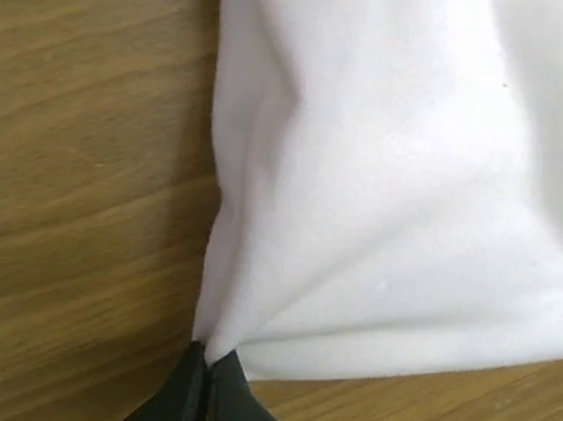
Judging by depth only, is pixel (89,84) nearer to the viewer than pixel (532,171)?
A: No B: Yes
B
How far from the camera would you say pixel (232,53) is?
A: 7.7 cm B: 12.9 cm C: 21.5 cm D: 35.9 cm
B
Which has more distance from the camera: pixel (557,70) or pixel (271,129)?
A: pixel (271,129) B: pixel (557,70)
B
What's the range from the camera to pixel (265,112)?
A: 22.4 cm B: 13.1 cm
B
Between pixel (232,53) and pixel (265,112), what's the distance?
1.4 cm
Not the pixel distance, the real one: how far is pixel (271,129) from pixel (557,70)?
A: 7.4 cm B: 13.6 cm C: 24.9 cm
A
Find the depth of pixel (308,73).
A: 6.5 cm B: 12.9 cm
B
